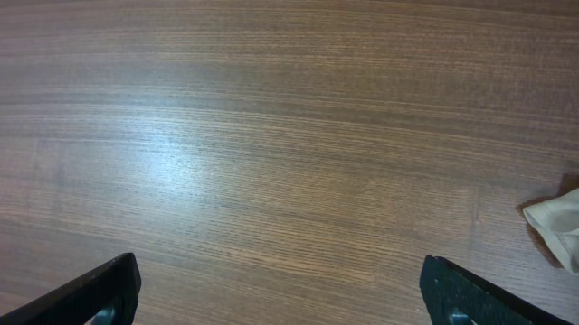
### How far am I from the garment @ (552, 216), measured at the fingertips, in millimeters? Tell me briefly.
Close to 255 mm.

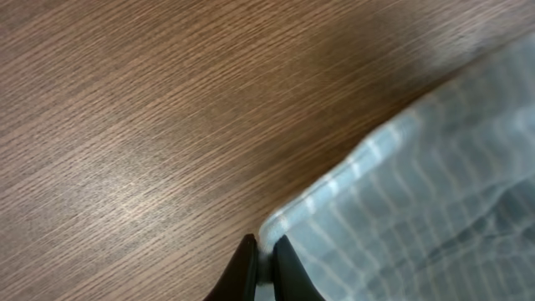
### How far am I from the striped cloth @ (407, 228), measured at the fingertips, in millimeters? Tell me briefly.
Close to 92 mm.

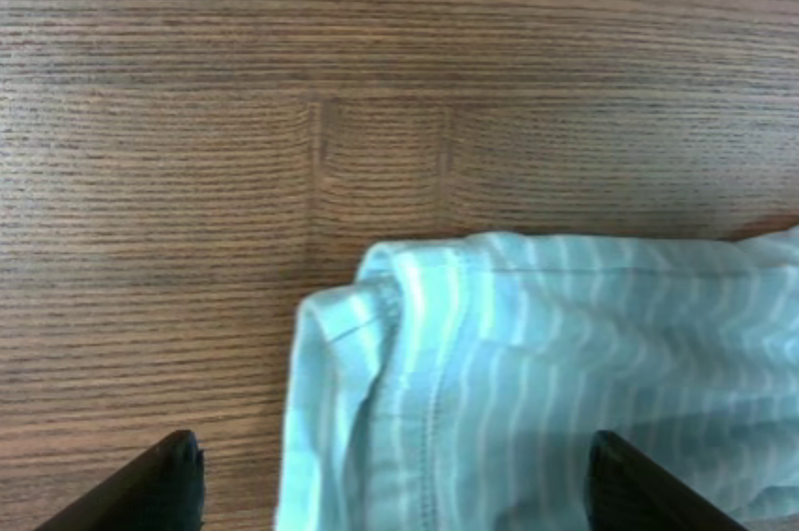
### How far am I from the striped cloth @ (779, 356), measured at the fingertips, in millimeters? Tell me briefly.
Close to 172 mm.

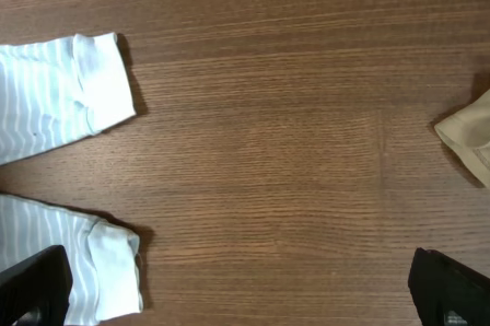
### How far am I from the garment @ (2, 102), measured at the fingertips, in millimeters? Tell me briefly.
Close to 279 mm.

